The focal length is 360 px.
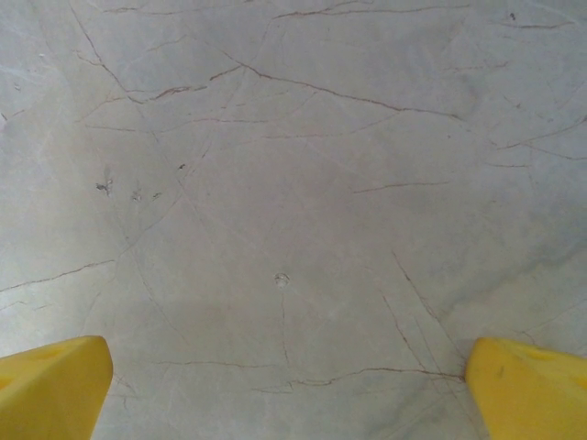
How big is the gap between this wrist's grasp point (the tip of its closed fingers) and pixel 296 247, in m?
0.029

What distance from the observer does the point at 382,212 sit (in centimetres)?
9.5

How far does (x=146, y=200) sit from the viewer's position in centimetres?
10.9

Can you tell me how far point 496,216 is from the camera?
90 millimetres

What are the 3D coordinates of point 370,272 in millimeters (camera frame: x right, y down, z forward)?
(22, 14, 97)

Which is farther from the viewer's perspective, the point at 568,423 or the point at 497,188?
the point at 497,188

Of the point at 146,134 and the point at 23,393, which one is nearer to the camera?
the point at 23,393

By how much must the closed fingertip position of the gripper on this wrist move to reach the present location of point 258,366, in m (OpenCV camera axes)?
(-0.010, 0.007, 0.013)

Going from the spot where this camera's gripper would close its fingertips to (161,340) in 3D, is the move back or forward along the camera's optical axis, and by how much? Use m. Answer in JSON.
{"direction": "forward", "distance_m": 0.018}

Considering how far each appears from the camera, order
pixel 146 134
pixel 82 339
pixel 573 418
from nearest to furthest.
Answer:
pixel 573 418 < pixel 82 339 < pixel 146 134

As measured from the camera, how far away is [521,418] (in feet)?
0.246

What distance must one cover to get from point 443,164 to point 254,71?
0.185 feet

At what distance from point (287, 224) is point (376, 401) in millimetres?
55

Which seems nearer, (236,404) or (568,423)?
(568,423)

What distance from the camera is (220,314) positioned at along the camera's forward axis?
107 mm

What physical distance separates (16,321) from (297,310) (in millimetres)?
98

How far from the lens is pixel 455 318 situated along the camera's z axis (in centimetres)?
9.3

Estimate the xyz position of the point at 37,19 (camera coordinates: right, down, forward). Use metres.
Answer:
(-0.079, -0.063, 0.112)

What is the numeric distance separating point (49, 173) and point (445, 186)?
0.120 meters

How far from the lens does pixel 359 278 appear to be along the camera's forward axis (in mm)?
98

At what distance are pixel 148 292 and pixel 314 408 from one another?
0.060m

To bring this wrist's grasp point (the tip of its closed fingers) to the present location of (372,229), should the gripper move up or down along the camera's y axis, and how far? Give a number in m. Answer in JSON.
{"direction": "up", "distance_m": 0.033}

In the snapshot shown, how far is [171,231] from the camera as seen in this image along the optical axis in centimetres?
10.8

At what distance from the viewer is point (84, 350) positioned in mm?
82

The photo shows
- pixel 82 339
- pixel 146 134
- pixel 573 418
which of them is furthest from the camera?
pixel 146 134

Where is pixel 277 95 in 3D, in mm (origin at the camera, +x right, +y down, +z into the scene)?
(-3, -34, 99)
